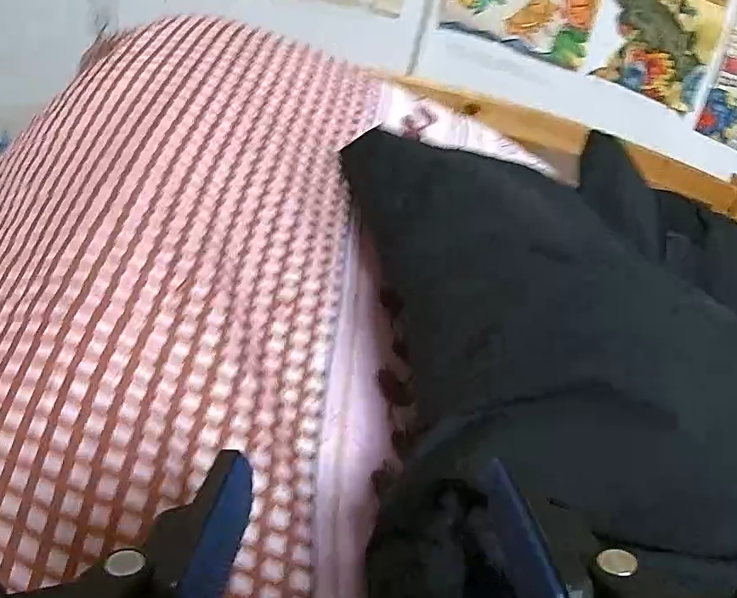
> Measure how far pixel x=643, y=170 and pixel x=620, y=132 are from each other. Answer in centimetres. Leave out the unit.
8.5
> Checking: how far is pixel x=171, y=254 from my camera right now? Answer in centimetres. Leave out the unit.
20.0
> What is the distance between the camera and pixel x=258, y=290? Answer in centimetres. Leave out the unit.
21.1
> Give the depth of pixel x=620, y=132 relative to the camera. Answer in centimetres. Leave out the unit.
86.6
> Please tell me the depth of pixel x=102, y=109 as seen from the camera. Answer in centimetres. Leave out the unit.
24.1
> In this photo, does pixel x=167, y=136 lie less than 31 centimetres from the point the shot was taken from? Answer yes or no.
yes
